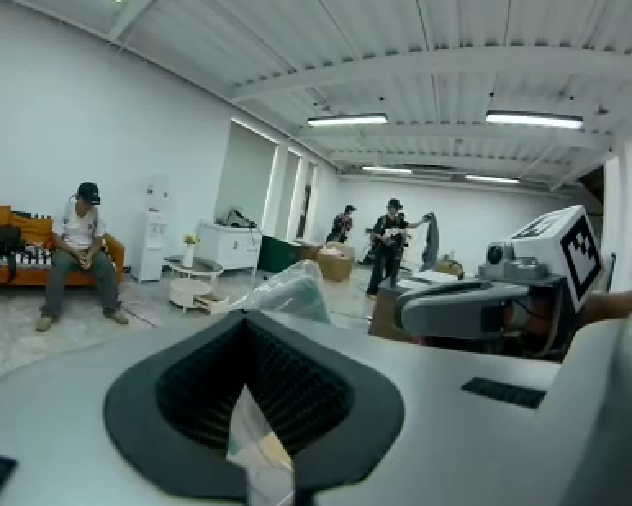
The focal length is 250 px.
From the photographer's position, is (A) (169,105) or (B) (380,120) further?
(B) (380,120)

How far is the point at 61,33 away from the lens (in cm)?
96.4

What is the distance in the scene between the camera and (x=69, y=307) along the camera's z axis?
4.846 feet

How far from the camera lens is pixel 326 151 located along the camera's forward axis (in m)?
5.629

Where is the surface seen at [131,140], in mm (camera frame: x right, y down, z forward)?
(-2128, -1284, 2156)

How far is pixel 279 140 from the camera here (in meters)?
4.756

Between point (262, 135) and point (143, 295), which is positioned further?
point (262, 135)

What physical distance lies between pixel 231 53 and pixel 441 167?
5.156 m

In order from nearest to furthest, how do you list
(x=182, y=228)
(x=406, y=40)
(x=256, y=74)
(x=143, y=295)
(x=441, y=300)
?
1. (x=441, y=300)
2. (x=406, y=40)
3. (x=143, y=295)
4. (x=256, y=74)
5. (x=182, y=228)

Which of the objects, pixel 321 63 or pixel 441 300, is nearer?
pixel 441 300

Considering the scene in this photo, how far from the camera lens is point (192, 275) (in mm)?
3180

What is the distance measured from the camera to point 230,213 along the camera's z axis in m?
3.698

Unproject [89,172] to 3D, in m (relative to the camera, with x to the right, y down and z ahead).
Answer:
(-2.401, -0.773, 1.830)

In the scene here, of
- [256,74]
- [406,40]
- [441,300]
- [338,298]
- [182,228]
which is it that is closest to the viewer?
[441,300]

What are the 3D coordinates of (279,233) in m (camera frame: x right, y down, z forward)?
(-0.807, -0.428, 5.546)

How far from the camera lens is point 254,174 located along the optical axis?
4419 millimetres

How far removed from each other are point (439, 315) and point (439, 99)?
3755mm

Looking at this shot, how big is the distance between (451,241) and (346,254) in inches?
103.47

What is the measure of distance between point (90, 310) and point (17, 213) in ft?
4.103

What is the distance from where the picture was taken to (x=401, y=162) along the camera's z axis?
18.127ft

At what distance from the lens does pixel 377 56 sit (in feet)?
7.196

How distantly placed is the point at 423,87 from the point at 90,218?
12.963 ft

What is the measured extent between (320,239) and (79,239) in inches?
202.03
